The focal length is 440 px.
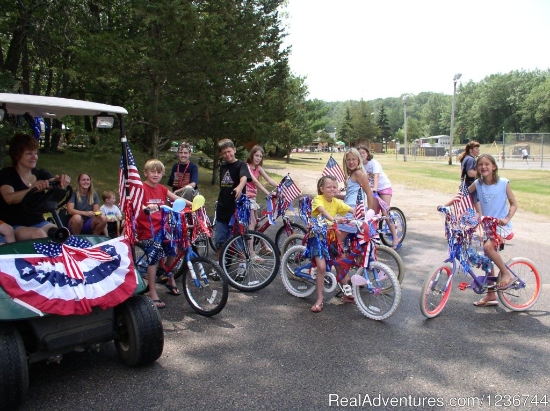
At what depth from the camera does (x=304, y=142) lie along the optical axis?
4281cm

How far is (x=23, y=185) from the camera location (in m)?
4.74

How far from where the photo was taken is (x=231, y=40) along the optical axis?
12.8 meters

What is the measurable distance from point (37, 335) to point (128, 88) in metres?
10.5

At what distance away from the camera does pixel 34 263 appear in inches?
131

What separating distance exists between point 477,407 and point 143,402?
2512 mm

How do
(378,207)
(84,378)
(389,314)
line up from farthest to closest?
(378,207)
(389,314)
(84,378)

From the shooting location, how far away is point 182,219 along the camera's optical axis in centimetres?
482

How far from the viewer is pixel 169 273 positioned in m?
5.36

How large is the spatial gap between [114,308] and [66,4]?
36.5ft

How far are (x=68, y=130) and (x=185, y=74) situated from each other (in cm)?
345

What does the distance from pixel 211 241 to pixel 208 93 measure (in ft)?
20.4

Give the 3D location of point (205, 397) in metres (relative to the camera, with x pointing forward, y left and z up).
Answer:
(3.36, 0.53, -1.48)

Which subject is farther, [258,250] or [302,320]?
[258,250]

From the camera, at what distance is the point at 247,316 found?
503cm

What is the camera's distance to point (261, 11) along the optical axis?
16.4 m

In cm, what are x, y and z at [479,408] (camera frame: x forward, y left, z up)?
(326, -153, -151)

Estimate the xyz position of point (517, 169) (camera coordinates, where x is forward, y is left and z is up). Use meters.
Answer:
(28.56, -15.88, 2.34)

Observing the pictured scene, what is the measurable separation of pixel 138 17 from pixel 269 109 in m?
5.02

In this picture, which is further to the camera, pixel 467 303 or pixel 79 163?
pixel 79 163

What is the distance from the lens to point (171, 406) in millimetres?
3238

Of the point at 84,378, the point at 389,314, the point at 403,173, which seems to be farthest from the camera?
the point at 403,173
